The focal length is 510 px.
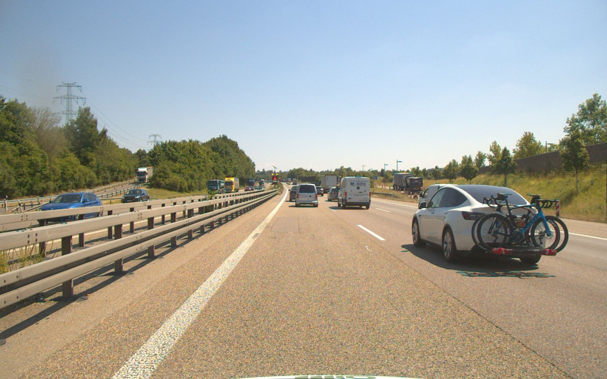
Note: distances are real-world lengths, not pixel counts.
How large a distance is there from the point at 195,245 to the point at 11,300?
8.75 metres

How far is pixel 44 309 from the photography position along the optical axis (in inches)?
251

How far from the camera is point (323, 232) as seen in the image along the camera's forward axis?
1758 centimetres

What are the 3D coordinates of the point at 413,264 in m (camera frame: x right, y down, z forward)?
(2.15, 1.52, 10.49)

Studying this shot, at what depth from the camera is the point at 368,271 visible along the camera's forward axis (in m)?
9.53

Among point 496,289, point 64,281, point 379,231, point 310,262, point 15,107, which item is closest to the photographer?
point 64,281

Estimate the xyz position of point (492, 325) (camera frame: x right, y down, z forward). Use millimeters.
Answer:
(2085, 1511, 5800)

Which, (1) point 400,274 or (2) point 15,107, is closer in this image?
(1) point 400,274

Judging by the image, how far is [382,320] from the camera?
6090mm

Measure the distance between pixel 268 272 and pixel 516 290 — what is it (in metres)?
4.17

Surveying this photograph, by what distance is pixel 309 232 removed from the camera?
692 inches

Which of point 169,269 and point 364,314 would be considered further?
point 169,269

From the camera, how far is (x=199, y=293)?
24.4 feet

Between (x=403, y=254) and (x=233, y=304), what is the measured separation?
603 cm

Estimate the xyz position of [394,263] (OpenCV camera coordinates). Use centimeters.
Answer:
(177, 152, 1049)

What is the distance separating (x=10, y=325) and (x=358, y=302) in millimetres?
4198

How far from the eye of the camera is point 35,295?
536 centimetres

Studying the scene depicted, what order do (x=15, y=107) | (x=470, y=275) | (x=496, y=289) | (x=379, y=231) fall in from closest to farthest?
(x=496, y=289) → (x=470, y=275) → (x=379, y=231) → (x=15, y=107)

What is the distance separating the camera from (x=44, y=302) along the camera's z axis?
22.1 feet

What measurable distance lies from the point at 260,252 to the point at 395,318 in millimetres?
6448

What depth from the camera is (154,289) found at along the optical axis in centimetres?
767

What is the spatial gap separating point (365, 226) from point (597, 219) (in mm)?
15233

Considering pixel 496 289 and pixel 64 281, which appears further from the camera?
pixel 496 289
